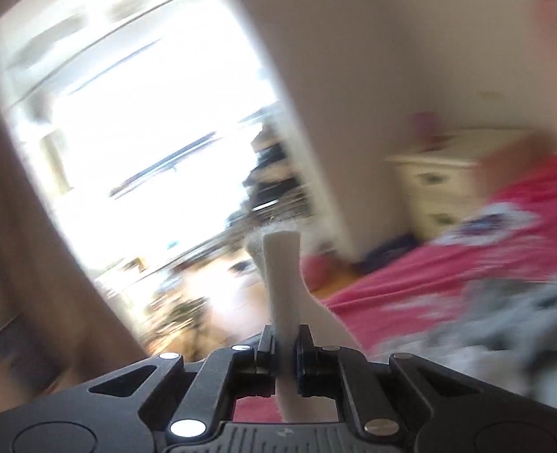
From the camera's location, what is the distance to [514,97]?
870 mm

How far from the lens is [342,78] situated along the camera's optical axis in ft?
4.59

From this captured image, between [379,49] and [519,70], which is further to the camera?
[379,49]

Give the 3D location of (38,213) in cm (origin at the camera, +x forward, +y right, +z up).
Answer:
(121.0, -109.4, 8.4)

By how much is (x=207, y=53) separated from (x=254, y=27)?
1.38m

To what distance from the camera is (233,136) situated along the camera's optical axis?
2.74 meters

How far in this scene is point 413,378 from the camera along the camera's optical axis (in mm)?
69

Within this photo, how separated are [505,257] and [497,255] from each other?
2.0cm

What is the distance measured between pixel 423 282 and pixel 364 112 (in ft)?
3.57

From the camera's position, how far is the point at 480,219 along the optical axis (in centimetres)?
65.8

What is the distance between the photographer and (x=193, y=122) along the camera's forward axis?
2.64m

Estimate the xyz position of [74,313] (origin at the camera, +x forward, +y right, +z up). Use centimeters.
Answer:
(133.4, -99.5, -39.7)

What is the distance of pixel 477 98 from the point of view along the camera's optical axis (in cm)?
104.7

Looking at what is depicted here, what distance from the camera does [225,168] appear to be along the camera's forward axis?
110.08 inches

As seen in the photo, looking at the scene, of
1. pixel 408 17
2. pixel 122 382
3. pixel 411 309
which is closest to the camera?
pixel 122 382

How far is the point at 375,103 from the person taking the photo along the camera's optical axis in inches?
56.69

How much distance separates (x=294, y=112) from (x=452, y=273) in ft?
3.54

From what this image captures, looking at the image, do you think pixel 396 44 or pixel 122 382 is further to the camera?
pixel 396 44

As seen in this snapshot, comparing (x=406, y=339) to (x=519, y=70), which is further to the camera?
(x=519, y=70)

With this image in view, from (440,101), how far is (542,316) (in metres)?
1.25

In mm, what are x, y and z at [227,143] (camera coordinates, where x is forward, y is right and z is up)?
(2749, -441, 712)

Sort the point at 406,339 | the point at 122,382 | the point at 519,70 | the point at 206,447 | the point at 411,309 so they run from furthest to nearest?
the point at 519,70 → the point at 411,309 → the point at 406,339 → the point at 122,382 → the point at 206,447

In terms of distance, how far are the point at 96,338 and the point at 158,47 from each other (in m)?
2.31
